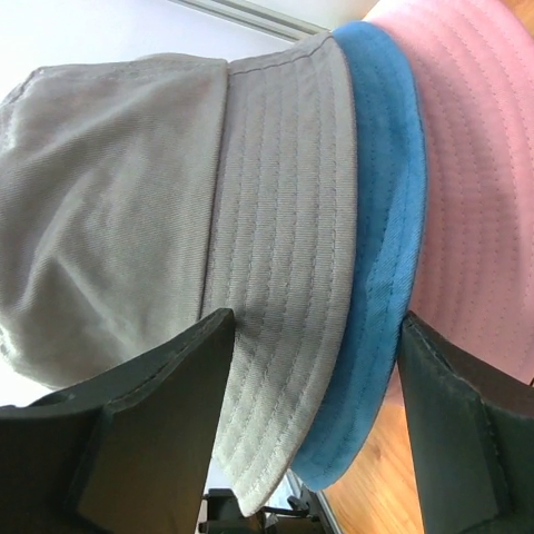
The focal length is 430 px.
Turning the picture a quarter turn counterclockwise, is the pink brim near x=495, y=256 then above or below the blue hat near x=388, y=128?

above

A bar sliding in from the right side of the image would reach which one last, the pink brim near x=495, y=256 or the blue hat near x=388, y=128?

the blue hat

